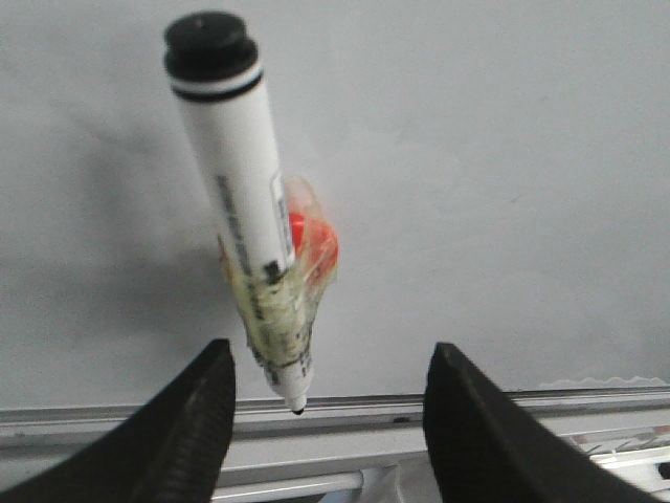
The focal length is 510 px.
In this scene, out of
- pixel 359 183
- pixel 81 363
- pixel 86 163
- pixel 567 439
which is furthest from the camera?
pixel 567 439

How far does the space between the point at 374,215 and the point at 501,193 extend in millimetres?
40

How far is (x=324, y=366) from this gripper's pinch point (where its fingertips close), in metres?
0.089

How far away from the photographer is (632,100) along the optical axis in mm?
141

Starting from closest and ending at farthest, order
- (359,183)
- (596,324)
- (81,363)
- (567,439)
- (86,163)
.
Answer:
(86,163)
(359,183)
(81,363)
(596,324)
(567,439)

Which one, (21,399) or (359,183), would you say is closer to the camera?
(359,183)

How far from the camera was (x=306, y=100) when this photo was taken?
0.114 m

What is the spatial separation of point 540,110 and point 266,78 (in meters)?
0.072

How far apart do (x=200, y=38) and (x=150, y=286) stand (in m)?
0.084

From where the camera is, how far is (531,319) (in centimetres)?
21.9

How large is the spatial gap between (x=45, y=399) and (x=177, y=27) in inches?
5.61

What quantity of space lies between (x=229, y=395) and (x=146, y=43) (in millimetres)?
69

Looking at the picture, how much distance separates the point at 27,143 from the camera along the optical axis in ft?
0.346

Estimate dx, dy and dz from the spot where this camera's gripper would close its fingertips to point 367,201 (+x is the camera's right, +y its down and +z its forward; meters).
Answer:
(0.009, -0.041, 0.026)

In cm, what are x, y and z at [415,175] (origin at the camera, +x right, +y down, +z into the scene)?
(2.2, -1.5, 14.0)

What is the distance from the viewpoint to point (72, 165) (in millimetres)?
112

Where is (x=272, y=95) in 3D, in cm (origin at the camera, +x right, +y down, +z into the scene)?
(-1.4, -2.9, 11.2)

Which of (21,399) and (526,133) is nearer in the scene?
(526,133)

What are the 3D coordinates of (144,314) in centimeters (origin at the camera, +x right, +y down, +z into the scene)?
(-5.6, 2.5, 15.3)

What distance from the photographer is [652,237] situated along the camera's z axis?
0.195m

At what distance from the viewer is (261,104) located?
0.296ft

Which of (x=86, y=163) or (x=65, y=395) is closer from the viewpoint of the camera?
(x=86, y=163)

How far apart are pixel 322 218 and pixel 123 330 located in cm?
7.0

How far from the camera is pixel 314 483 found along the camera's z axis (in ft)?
1.016

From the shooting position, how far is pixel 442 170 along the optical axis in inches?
5.55

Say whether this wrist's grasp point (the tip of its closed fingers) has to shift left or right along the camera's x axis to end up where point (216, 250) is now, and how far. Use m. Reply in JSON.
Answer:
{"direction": "left", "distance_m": 0.032}

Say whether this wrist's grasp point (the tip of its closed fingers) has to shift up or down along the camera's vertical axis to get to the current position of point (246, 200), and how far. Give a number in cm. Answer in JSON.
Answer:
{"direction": "up", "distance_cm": 3.9}
